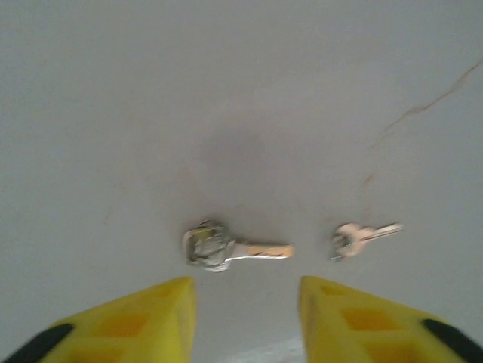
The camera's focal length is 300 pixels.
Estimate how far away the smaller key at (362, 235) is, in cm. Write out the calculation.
Real span ≈ 3.5 cm
Edges: (333, 245), (399, 223)
Span in the image = √((399 - 333)² + (245 - 223)²) = 70 px
Depth = focal length × real span / span in the image = 300 × 3.5 / 70 = 15.0 cm
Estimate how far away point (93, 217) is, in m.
0.14
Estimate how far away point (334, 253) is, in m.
0.15
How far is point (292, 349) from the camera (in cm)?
15.3
